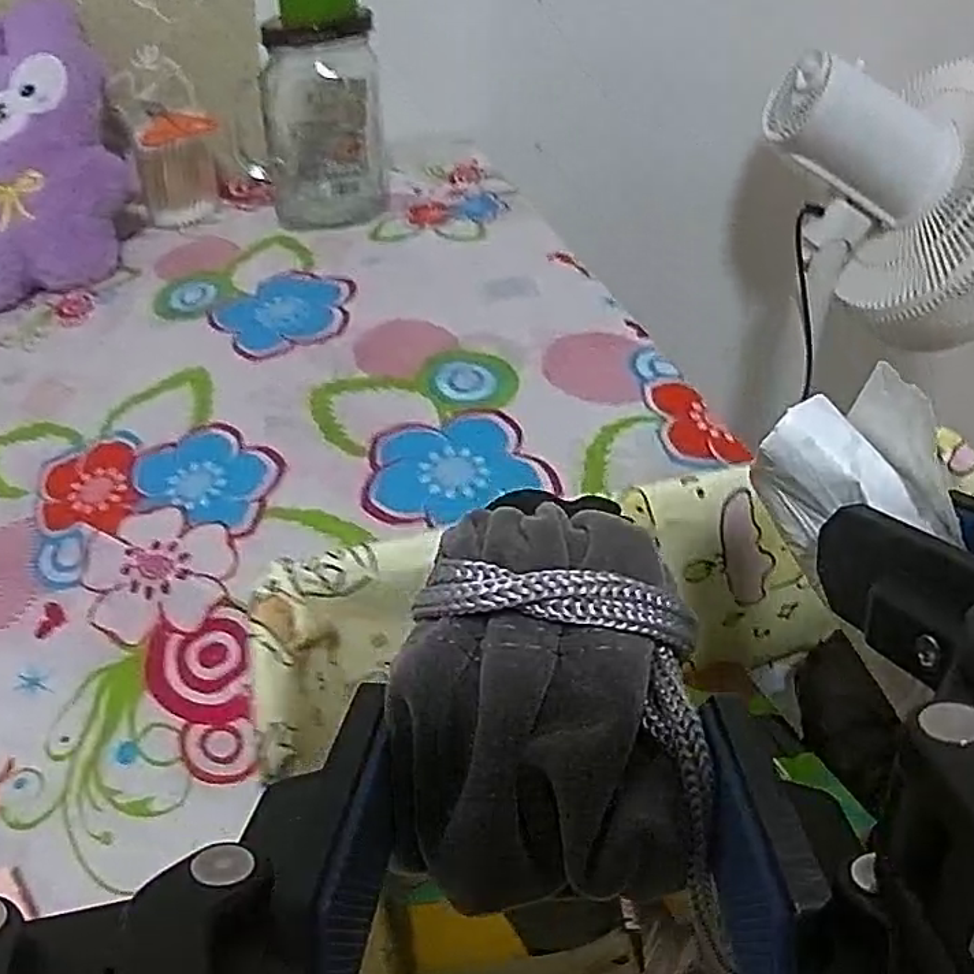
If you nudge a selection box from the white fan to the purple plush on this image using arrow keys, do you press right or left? Left.
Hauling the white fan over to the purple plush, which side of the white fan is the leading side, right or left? Left.
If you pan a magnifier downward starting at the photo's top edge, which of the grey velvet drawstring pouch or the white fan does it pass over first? The white fan.
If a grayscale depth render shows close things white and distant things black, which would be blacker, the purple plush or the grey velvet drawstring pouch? The purple plush.
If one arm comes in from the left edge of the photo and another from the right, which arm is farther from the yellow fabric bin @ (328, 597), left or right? Right.
